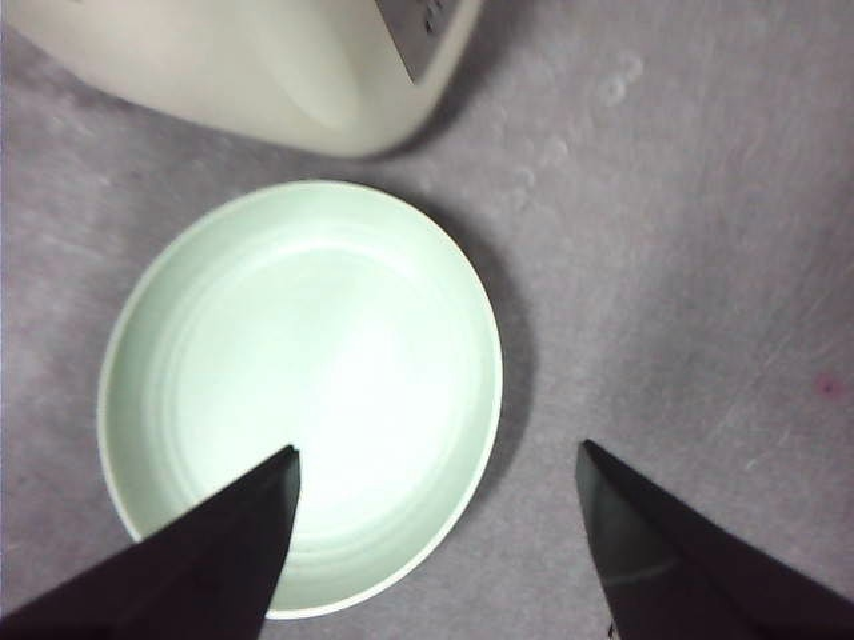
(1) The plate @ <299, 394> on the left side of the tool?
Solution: yes
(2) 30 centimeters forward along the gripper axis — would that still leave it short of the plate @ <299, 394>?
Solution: no
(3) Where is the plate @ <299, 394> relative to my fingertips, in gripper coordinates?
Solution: left by 6.8 centimeters; down by 7.0 centimeters; forward by 15.8 centimeters
